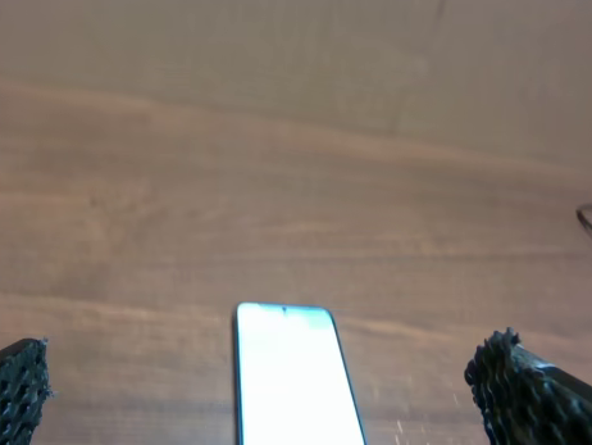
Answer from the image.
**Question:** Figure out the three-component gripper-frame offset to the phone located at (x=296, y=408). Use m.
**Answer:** To get to the phone located at (x=296, y=408): 0.029 metres right, 0.141 metres down and 0.102 metres forward.

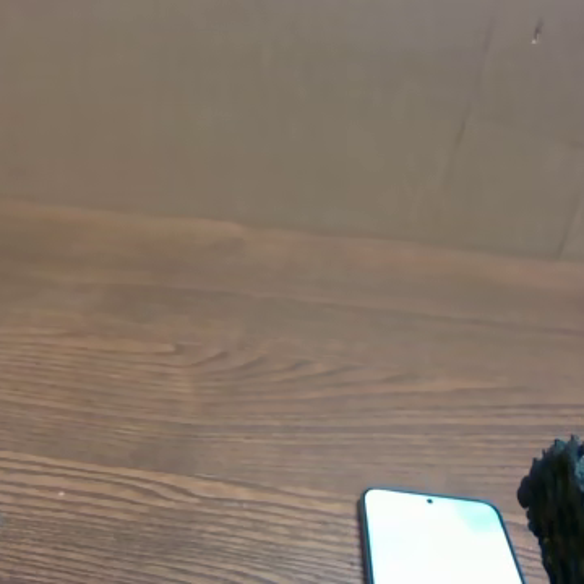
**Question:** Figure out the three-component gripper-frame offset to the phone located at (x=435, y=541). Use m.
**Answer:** To get to the phone located at (x=435, y=541): 0.097 metres right, 0.158 metres down and 0.113 metres forward.

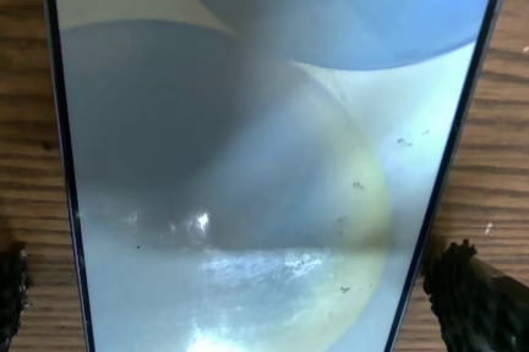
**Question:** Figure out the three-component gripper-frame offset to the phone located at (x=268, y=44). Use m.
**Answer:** To get to the phone located at (x=268, y=44): 0.010 metres right, 0.056 metres up and 0.002 metres back.

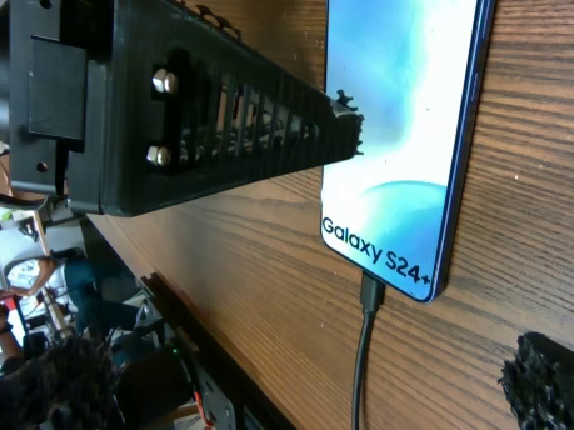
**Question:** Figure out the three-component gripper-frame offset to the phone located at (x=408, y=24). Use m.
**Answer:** To get to the phone located at (x=408, y=24): 0.032 metres right, 0.069 metres up and 0.095 metres forward.

